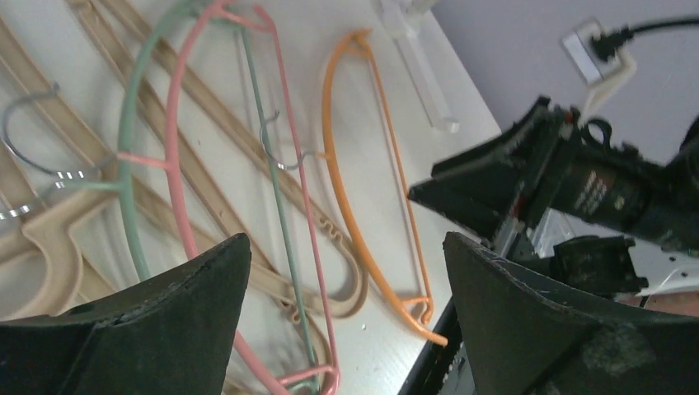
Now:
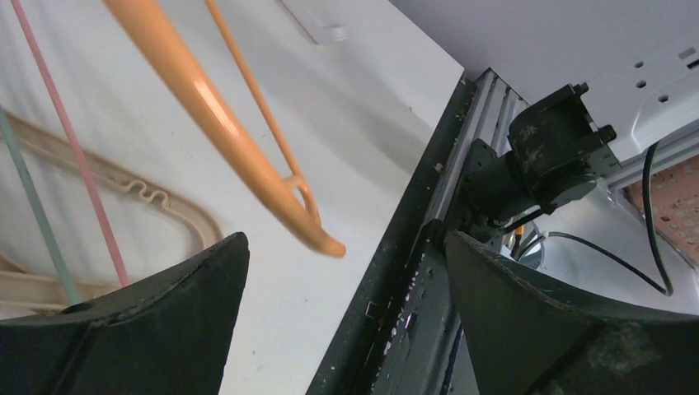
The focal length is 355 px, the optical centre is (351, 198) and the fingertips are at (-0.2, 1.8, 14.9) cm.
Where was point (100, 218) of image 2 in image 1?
[313, 246]
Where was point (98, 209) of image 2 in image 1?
[313, 239]
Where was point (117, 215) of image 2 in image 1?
[318, 244]
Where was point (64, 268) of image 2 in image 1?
[292, 275]
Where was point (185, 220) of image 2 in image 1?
[349, 256]
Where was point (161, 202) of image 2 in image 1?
[339, 240]
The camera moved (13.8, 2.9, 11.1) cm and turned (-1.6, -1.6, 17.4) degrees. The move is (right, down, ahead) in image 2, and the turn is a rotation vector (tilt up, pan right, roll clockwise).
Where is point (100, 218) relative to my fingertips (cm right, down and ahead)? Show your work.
Same point in image 1: (313, 246)
Lens distortion: small
With the camera's turn undone = (313, 246) rotated by (1.6, 1.6, -17.4) degrees = (337, 244)
Parallax in x = 337 - 100 = 237 px
Pixels from centre = 337 - 351 = -14 px
Depth = (focal length × move right - pixels from centre × move ahead) / parallax = (355 × 13.8 - (-14) × 11.1) / 237 = (4899 - (-155.4)) / 237 = 5054.4 / 237 = 21.3 cm
Right of the camera ≈ -15.2 cm
Down from the camera ≈ 1.2 cm
From the fingertips = (right, down, depth) - fingertips = (-15.2, 1.2, 21.3) - (-0.2, 1.8, 14.9) = (-15.0, -0.6, 6.4) cm
Between the fingers? no
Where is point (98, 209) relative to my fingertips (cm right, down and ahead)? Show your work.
Same point in image 1: (313, 239)
Lens distortion: small
With the camera's turn undone = (313, 239) rotated by (1.6, 1.6, -17.4) degrees = (335, 237)
Parallax in x = 335 - 98 = 237 px
Pixels from centre = 335 - 351 = -16 px
Depth = (focal length × move right - pixels from centre × move ahead) / parallax = (355 × 13.8 - (-16) × 11.1) / 237 = (4899 - (-177.6)) / 237 = 5076.6 / 237 = 21.4 cm
Right of the camera ≈ -15.4 cm
Down from the camera ≈ 0.6 cm
From the fingertips = (right, down, depth) - fingertips = (-15.4, 0.6, 21.4) - (-0.2, 1.8, 14.9) = (-15.2, -1.2, 6.5) cm
Between the fingers? no
